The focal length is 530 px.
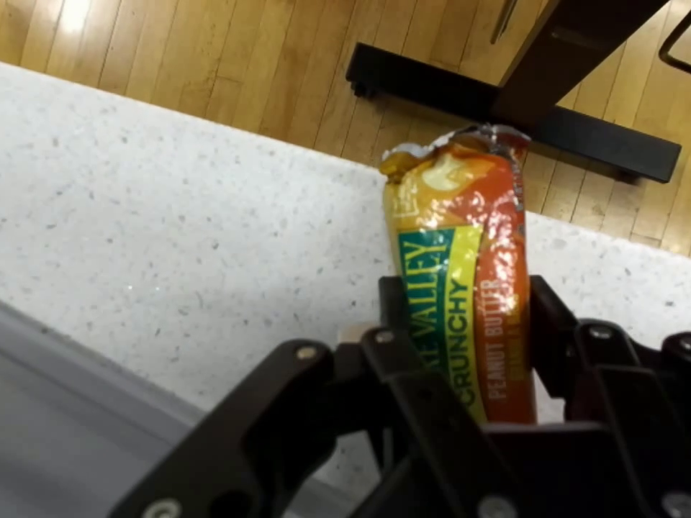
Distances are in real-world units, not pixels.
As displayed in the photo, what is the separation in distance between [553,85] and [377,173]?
1.932 feet

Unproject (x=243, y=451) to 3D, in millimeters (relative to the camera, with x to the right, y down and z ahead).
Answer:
(-17, 33, 91)

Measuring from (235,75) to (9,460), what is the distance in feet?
3.080

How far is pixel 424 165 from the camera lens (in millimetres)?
151

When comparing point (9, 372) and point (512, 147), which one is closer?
point (512, 147)

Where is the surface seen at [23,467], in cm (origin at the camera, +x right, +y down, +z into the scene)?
(-11.7, 7.6, 19.7)

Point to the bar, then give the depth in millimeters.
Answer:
(458, 237), 147 millimeters

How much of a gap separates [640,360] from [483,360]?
42 mm

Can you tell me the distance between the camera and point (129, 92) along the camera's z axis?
1.056 m

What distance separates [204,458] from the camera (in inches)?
3.53

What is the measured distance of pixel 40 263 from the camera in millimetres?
203

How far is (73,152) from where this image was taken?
203mm

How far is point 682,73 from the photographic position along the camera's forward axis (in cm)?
91.5

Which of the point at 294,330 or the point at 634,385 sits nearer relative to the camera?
the point at 634,385

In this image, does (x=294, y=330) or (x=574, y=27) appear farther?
(x=574, y=27)

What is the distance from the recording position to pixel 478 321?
148 mm

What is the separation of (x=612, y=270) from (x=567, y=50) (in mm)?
483

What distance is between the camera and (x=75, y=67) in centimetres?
106.8
